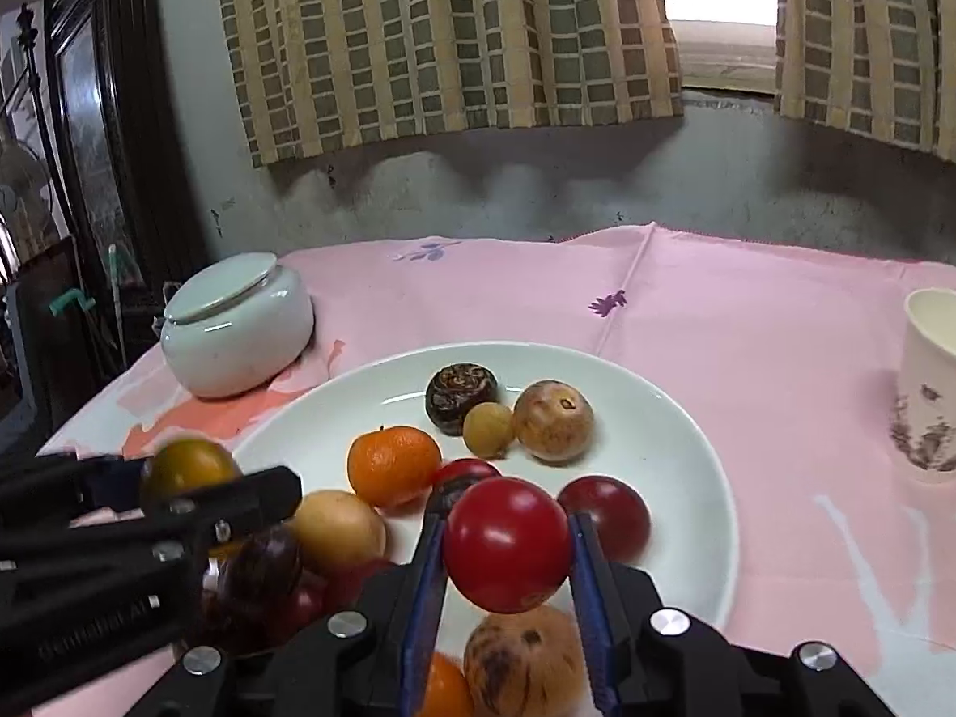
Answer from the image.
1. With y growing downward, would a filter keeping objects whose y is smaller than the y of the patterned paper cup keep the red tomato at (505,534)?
no
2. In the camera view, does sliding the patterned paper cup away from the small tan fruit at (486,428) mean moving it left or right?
right
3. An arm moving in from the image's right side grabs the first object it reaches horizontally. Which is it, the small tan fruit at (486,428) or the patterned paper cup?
the patterned paper cup
